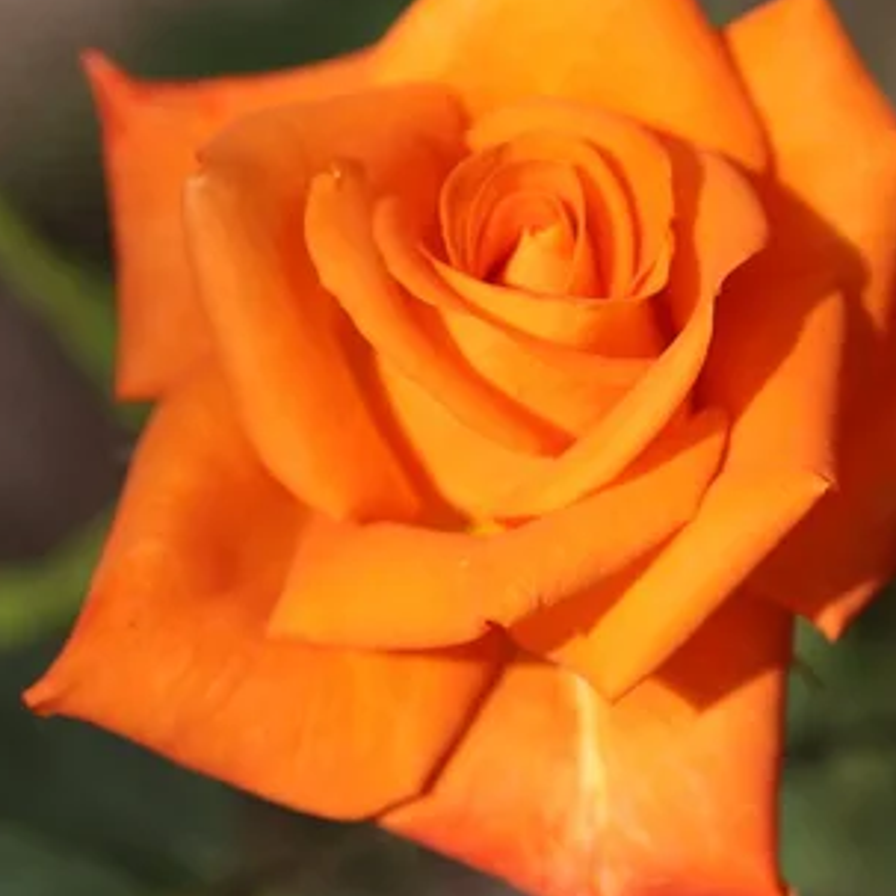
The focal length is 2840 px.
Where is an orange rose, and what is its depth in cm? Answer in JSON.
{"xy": [545, 412], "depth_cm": 20.7}
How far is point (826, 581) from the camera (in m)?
0.215
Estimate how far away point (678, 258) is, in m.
0.214
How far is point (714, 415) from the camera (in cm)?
21.0
